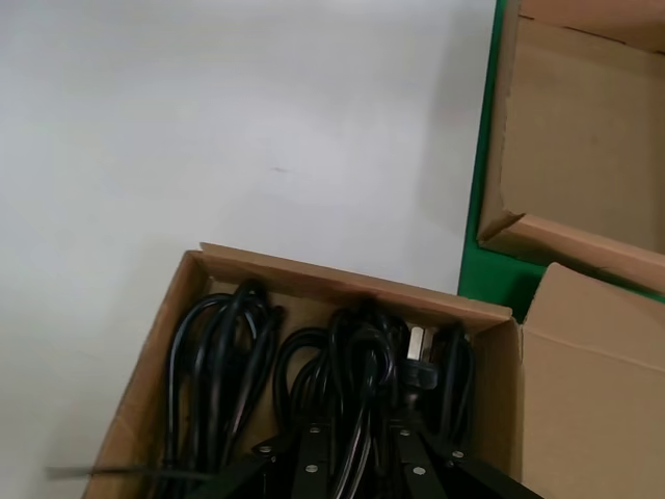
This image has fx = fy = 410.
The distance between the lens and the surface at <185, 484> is 20 centimetres.
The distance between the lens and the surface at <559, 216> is 31 centimetres.
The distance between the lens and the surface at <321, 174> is 30 centimetres.
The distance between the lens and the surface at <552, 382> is 22 centimetres.
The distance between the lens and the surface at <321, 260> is 28 centimetres.
